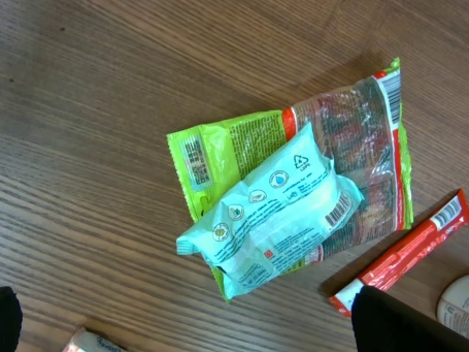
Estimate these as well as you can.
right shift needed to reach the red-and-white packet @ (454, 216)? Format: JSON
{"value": true}
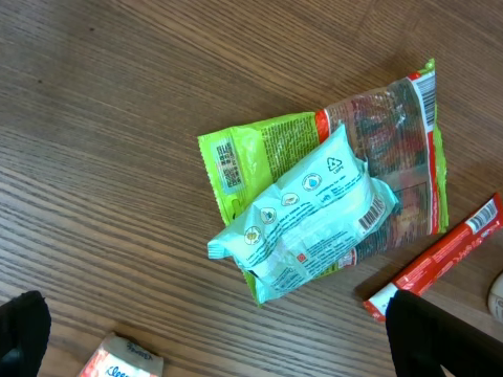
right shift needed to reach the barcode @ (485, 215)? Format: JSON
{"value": true}
